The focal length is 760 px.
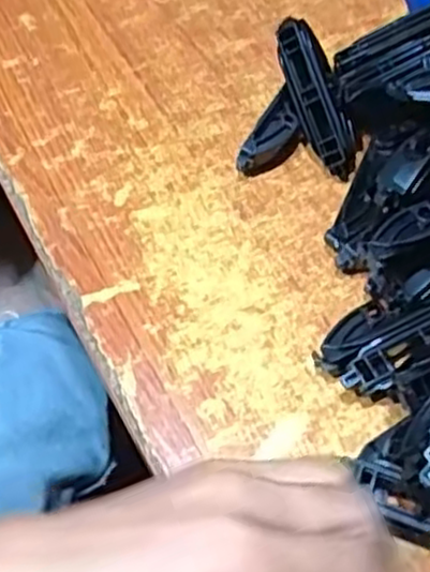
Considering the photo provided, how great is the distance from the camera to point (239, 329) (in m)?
0.34

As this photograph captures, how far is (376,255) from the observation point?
0.996 feet

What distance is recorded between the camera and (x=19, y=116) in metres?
0.41

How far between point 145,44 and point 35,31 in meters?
0.06

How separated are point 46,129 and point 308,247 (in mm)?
153

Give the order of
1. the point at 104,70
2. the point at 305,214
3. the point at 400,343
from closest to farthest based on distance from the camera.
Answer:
the point at 400,343, the point at 305,214, the point at 104,70

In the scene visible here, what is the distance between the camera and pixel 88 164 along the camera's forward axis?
1.283 ft

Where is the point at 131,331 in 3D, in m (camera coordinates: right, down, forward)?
(-0.037, 0.020, 0.345)

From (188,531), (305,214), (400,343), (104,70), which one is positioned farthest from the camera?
(104,70)

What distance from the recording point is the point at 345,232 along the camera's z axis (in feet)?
1.15

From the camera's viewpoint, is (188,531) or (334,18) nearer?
(188,531)

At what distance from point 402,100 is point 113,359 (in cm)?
18.0

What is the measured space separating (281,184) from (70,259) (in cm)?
11.0

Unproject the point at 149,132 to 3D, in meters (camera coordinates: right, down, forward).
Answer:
(-0.034, -0.081, 0.402)

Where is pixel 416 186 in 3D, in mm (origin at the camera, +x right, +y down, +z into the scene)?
(85, -42, 317)

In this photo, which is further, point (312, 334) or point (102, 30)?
point (102, 30)

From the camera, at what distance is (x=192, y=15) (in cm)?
44.4

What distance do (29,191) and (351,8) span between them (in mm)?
217

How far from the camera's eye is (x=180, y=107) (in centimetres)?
40.9

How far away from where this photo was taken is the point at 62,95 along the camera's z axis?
1.359 ft

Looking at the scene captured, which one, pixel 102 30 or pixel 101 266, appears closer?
pixel 101 266

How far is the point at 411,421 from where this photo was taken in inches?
11.90

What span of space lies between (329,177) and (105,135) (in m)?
0.12
